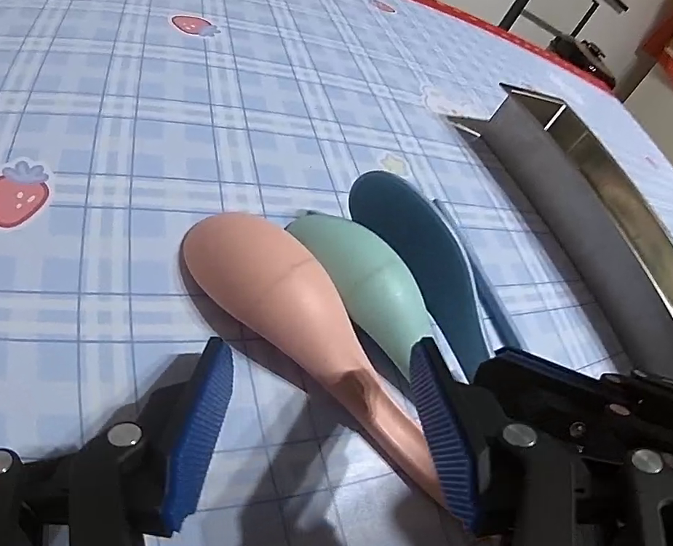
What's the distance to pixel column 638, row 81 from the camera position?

162.1 centimetres

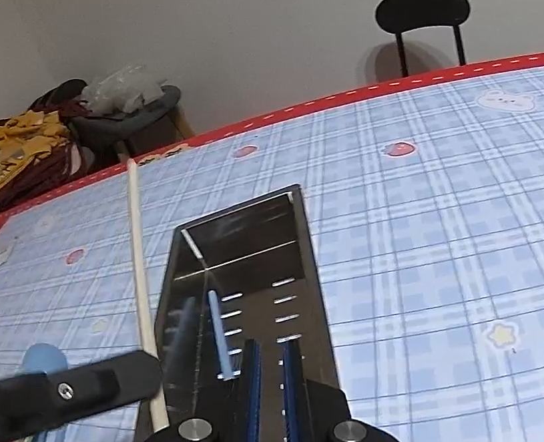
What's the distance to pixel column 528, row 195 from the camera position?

24.5 centimetres

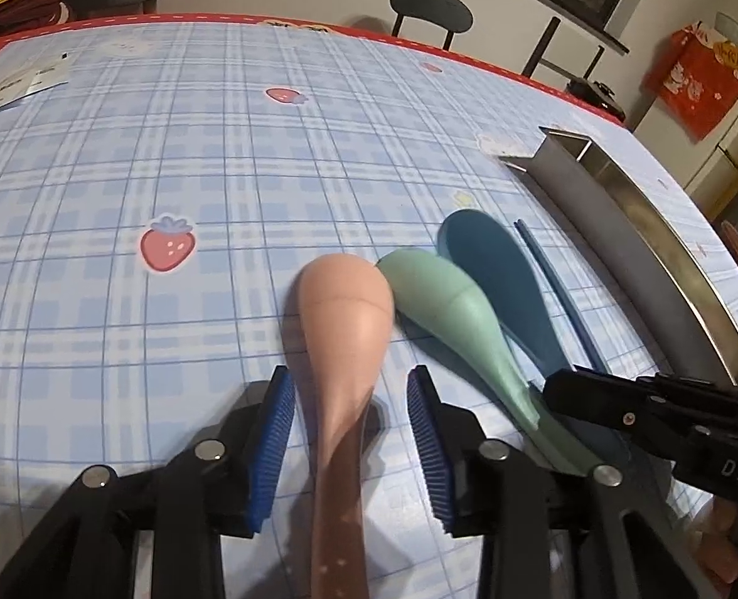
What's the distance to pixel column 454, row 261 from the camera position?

17.7 centimetres

